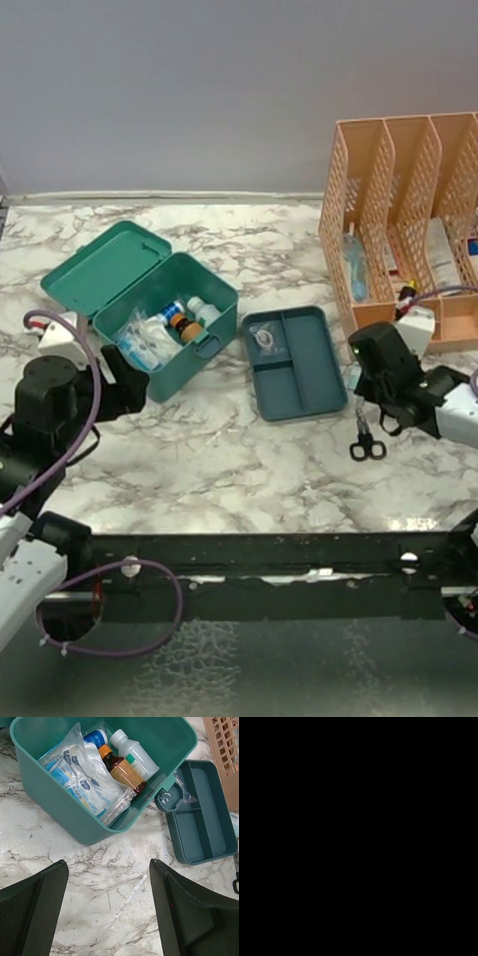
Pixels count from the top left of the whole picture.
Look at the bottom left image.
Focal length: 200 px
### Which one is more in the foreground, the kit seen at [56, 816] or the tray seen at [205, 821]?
The kit

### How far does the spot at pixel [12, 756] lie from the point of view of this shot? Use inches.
11.8 inches

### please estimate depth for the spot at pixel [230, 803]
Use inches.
18.0 inches

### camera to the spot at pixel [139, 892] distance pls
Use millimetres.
338 millimetres

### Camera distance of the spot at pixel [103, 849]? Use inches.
12.9 inches

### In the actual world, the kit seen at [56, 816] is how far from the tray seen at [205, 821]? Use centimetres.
32.0 centimetres

